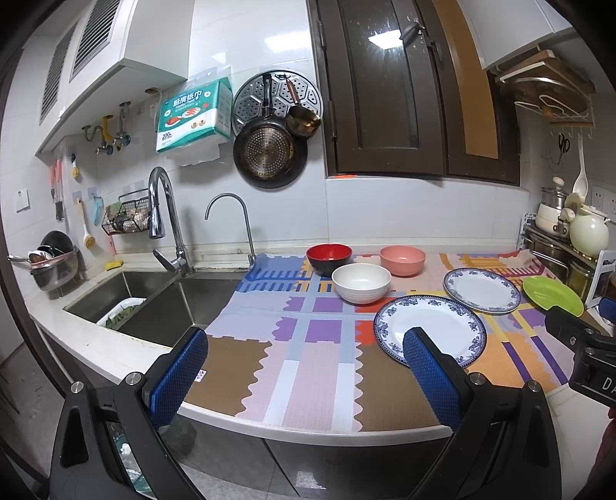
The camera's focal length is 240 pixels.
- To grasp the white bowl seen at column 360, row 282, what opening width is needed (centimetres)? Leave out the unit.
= 11.8
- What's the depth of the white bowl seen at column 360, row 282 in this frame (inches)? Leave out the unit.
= 20.4
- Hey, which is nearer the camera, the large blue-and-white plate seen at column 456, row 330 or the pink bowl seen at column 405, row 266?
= large blue-and-white plate
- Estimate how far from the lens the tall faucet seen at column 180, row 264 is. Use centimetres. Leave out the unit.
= 67.7
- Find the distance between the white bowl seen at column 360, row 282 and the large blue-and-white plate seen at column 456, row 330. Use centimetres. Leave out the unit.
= 23.9
